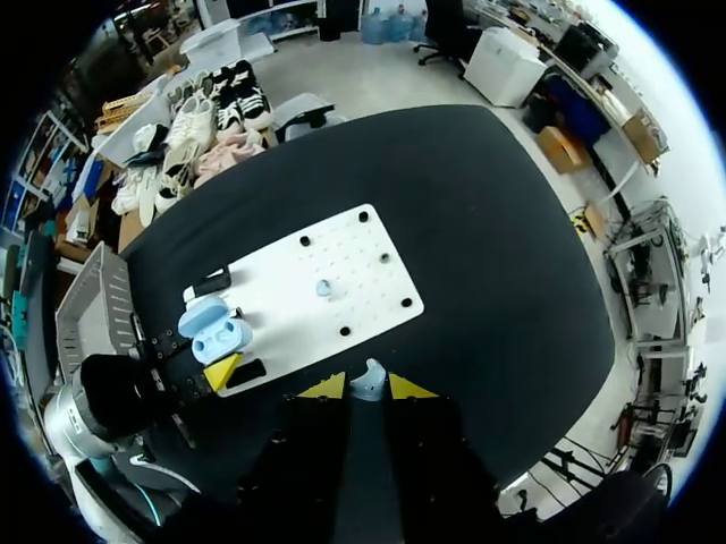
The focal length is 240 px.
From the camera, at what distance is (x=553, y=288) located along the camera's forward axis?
0.316 m

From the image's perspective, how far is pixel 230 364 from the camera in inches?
6.21

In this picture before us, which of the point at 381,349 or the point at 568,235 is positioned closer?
the point at 381,349

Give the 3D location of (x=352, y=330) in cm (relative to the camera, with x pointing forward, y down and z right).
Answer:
(27.8, 5.4, -1.9)

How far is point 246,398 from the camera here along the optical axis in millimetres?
260

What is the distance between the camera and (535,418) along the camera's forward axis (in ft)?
0.910

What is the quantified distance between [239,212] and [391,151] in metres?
0.252

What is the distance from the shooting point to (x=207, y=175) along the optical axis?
1.631ft

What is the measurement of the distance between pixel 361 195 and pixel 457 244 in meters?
0.151

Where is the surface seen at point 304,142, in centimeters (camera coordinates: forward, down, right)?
(33.3, -23.4, -10.4)

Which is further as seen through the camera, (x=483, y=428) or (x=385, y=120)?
(x=385, y=120)

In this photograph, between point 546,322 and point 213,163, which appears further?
point 213,163

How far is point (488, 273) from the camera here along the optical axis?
0.311 meters

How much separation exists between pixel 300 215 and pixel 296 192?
41mm

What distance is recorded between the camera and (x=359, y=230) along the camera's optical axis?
0.300 metres

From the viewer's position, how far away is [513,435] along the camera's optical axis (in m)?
0.271

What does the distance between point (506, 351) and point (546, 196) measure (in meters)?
0.313

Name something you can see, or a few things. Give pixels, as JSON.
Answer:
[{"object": "earbud", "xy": [365, 376]}]
